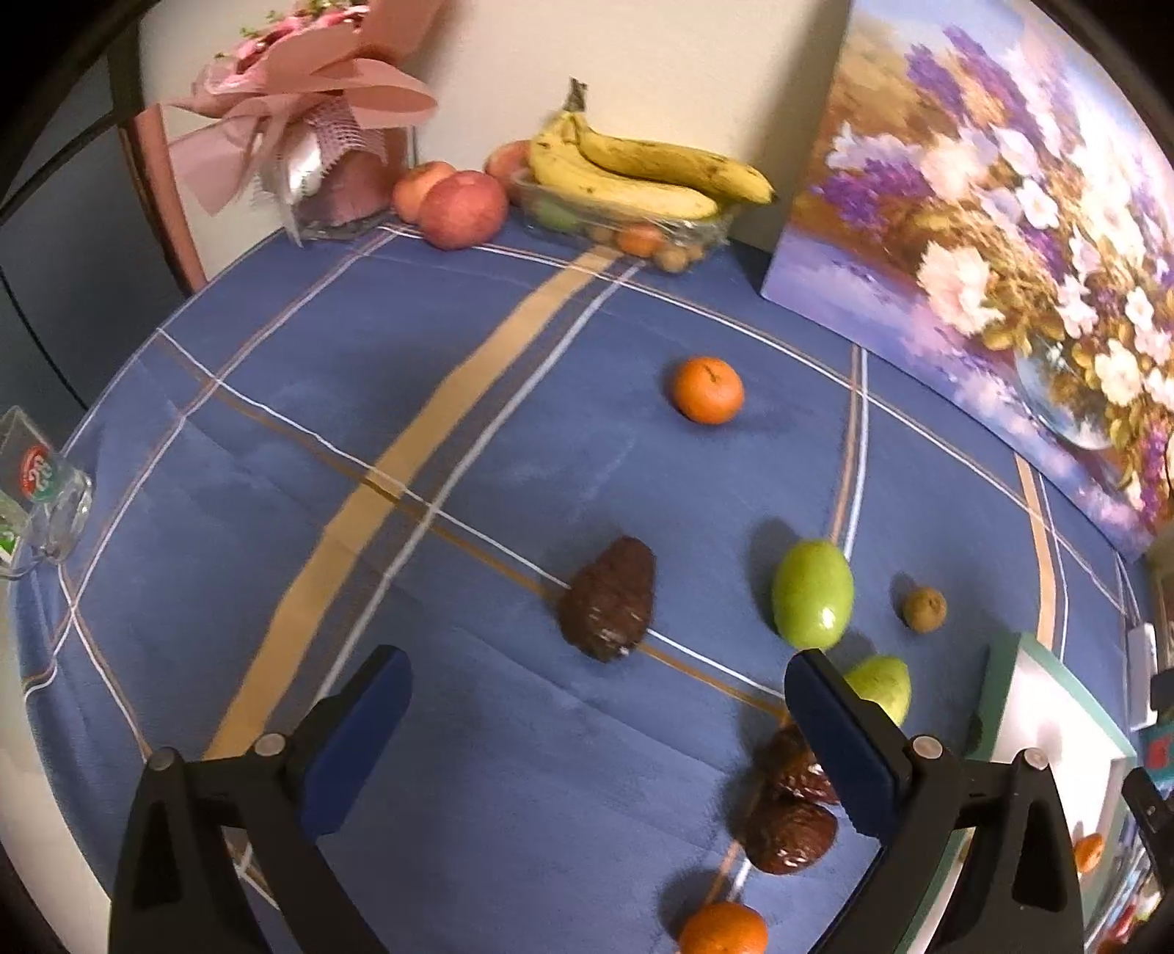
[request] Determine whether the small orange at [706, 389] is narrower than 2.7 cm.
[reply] nope
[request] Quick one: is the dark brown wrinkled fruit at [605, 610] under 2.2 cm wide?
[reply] nope
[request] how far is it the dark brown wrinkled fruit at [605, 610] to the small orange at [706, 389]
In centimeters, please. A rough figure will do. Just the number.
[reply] 13
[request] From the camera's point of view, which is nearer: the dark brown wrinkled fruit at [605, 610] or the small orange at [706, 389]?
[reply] dark brown wrinkled fruit
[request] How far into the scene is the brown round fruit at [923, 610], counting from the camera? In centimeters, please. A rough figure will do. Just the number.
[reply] 19
